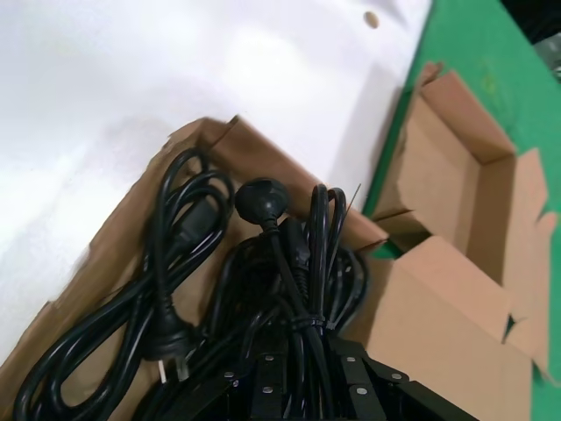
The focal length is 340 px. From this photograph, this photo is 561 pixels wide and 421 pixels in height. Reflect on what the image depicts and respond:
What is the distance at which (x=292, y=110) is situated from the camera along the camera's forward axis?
14.46 inches

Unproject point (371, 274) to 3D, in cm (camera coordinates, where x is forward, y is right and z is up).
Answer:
(31.5, 8.1, -5.6)

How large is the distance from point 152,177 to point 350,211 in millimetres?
160

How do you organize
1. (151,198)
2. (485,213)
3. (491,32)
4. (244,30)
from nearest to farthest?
(151,198), (244,30), (485,213), (491,32)

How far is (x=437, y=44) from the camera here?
556 mm

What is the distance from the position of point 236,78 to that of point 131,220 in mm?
189

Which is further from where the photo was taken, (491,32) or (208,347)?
(491,32)

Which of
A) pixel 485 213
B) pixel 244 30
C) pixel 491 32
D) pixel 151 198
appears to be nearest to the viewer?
pixel 151 198

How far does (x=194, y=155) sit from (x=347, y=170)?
189mm

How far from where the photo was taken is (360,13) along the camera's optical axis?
1.537ft

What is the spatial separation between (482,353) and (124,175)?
1.325 feet

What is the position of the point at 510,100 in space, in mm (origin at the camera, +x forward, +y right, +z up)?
(652, 438, 215)

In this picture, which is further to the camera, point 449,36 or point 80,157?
point 449,36

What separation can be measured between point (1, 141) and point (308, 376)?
0.24 metres

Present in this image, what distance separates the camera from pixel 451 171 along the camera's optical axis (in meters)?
0.50

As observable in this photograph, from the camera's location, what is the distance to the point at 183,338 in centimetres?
21.8

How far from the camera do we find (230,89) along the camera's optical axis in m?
0.33

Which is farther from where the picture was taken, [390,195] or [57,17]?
[390,195]

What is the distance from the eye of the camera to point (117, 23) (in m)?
0.29

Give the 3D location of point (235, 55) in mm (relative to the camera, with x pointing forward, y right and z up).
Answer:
(344, -47, 158)

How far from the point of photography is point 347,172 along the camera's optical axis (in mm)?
387

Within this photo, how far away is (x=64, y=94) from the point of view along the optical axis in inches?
9.93

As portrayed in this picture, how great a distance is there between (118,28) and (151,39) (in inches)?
1.03
